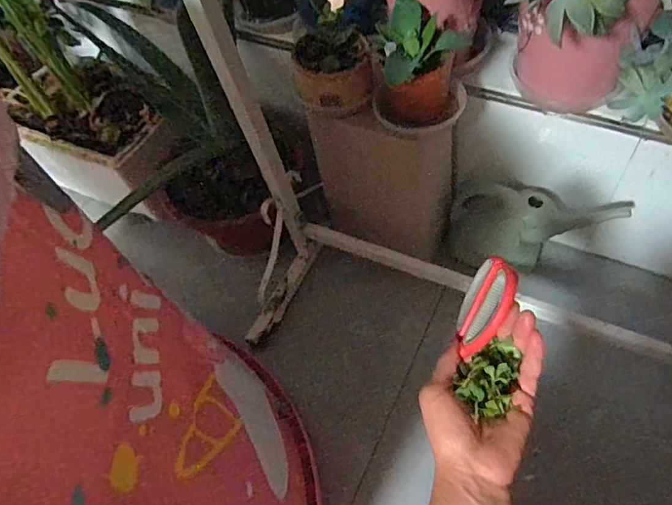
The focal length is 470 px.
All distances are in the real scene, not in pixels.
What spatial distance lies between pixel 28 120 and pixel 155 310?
2.166 ft

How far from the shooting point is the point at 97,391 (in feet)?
1.05

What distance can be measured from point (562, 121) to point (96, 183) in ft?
2.67

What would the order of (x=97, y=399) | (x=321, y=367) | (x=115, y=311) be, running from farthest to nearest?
(x=321, y=367)
(x=115, y=311)
(x=97, y=399)

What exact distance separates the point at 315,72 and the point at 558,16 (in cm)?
31.2

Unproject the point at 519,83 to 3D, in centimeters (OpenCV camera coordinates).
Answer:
(26.6, -24.4, 65.4)

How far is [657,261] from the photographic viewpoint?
2.471ft

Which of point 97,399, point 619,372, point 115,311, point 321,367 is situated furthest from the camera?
point 321,367

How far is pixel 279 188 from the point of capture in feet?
2.45

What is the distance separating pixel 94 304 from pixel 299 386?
1.698ft

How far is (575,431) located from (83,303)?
0.68 meters

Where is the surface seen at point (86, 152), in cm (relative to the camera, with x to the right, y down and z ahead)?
(-40.1, -16.3, 84.4)

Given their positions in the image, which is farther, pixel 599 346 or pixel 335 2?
pixel 599 346

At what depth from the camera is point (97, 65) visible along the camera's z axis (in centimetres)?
93.9

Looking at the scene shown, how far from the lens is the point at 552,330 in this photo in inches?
26.42

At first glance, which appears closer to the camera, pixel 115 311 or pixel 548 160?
pixel 115 311

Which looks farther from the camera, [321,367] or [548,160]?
[321,367]

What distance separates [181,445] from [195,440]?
0.069ft

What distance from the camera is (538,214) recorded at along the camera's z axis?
72.2cm

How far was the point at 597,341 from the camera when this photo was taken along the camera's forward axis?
650 millimetres

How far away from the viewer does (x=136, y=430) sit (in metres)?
0.37

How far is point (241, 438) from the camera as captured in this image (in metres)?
0.51

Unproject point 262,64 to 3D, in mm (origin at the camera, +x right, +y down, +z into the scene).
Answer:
(-125, -333, 869)
